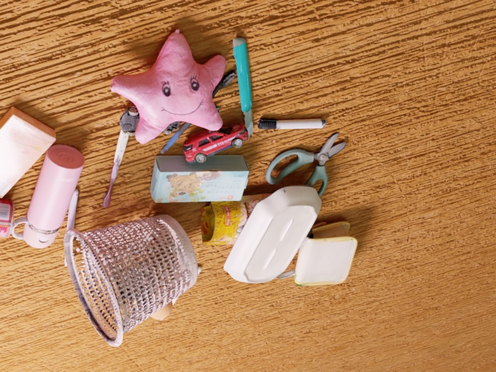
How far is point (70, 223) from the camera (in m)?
1.185
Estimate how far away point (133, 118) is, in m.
1.048
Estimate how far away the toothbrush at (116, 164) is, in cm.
112.6
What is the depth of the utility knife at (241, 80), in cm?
108.0
